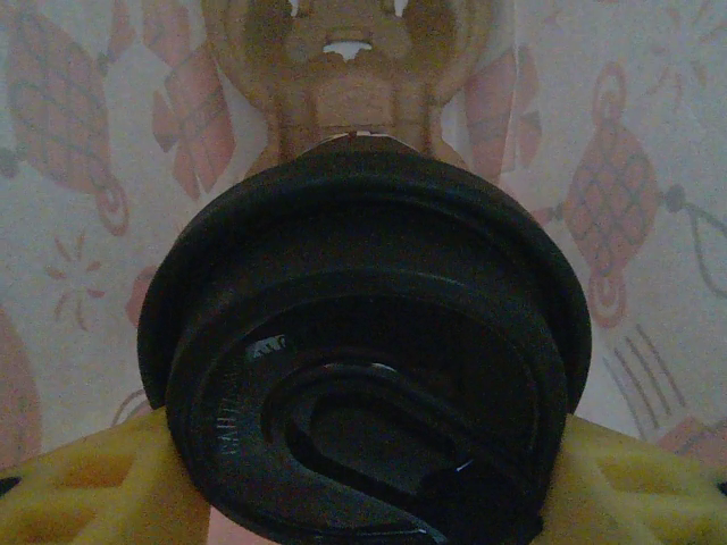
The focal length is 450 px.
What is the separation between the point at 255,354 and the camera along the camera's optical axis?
0.070m

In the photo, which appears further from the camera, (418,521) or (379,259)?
(418,521)

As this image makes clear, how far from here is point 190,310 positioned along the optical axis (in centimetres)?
7.5

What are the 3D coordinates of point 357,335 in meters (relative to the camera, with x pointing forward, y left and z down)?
(0.069, 0.001, 0.010)

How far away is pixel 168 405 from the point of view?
2.87 inches

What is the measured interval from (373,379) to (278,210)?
0.100 ft

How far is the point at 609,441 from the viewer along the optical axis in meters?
0.076

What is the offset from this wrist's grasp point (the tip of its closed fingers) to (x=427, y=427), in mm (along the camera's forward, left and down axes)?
(-19, -10, -7)

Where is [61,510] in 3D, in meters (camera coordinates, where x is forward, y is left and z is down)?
(0.058, 0.040, 0.031)

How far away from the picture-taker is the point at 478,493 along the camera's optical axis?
81 millimetres

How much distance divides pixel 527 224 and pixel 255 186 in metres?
0.045

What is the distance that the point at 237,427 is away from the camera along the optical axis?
76 millimetres

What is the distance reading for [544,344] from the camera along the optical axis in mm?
68

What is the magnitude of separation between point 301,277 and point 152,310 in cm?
3.4

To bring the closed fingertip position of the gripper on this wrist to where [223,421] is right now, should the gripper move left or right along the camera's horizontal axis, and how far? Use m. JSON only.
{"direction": "left", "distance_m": 0.025}

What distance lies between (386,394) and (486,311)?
2.1cm

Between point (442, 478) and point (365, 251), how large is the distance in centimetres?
4.6

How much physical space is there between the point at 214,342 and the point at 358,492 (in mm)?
39

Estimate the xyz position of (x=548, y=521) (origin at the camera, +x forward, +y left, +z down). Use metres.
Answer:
(0.083, -0.035, 0.047)

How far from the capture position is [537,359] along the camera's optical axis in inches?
2.70

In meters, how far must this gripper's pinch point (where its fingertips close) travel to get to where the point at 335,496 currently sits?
0.015

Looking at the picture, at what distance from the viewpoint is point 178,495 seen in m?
0.080
